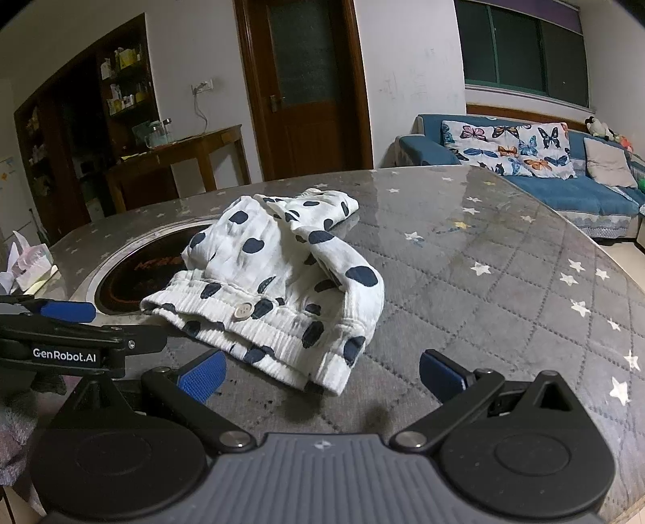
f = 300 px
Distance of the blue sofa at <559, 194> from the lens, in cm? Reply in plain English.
Approximately 133.8cm.

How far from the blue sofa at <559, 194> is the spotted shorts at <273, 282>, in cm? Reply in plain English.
About 190.9cm.

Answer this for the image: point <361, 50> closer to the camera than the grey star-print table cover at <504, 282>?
no

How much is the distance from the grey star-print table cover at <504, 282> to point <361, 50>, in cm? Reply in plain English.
I'd say 220.1cm.

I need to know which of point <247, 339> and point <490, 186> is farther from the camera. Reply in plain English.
Point <490, 186>, by depth.

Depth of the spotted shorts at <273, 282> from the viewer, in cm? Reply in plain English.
Roughly 24.7cm from the viewpoint.

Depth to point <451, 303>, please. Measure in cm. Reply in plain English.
Around 23.5cm.

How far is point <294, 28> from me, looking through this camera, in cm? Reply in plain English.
Its depth is about 177.7cm.

